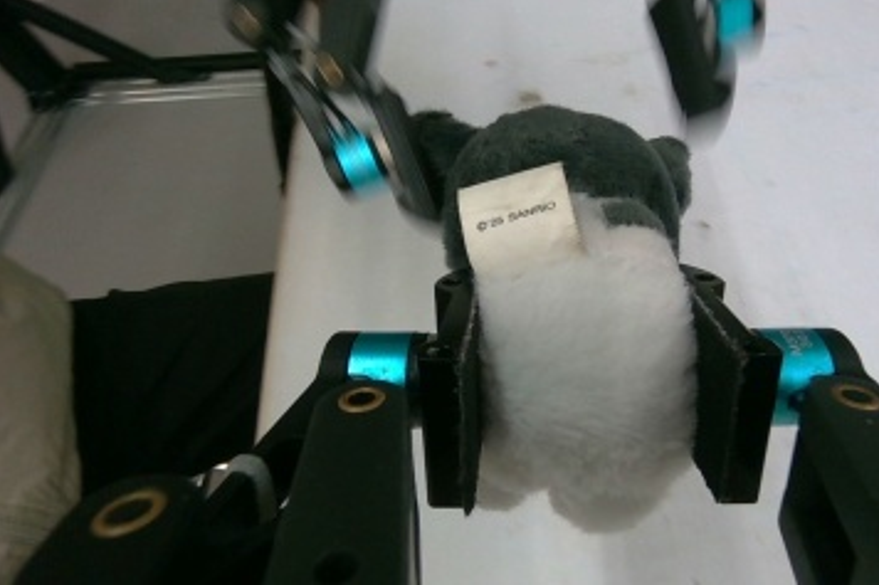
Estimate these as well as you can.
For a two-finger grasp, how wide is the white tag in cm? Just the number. 2
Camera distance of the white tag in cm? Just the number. 9
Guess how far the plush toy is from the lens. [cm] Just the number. 9
